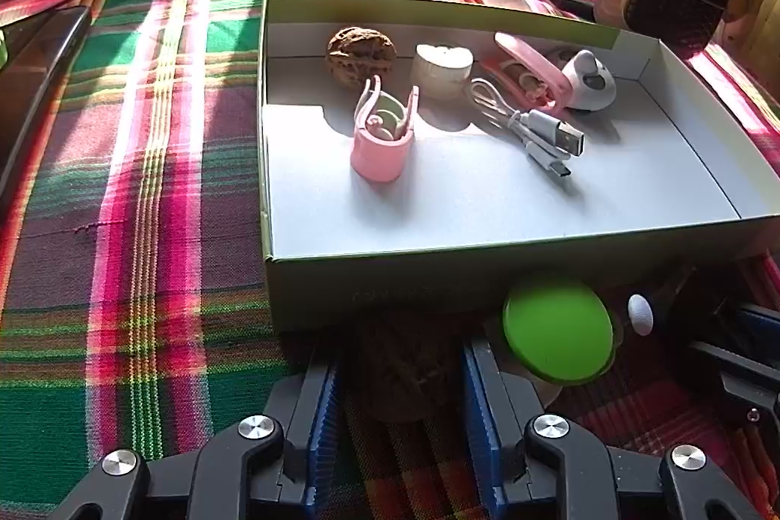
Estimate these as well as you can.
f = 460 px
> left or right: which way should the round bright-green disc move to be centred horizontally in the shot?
left
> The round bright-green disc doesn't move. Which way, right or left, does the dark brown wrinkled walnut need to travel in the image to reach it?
right
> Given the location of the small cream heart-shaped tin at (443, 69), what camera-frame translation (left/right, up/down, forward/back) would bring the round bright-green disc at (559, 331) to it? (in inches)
left by 0.8 inches, then up by 3.8 inches, then forward by 3.4 inches
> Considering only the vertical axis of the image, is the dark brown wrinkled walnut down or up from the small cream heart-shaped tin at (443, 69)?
down
